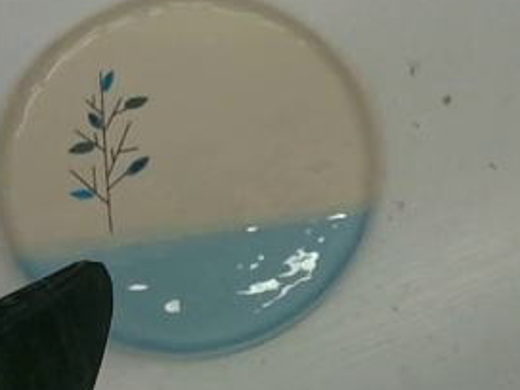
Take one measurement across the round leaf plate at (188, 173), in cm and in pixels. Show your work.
Actual size ≈ 20.7 cm
Edges: (38, 59), (337, 276)
Apparent size = √((337 - 38)² + (276 - 59)²) = 369 px
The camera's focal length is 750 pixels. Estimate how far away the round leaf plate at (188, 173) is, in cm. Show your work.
Depth = focal length × actual size / apparent size = 750 × 20.7 / 369 = 42.1 cm
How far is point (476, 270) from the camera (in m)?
0.412
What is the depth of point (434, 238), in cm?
41.4
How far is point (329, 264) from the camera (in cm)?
40.0
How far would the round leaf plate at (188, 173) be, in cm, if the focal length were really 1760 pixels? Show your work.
Depth = focal length × actual size / apparent size = 1760 × 20.7 / 369 = 98.7 cm
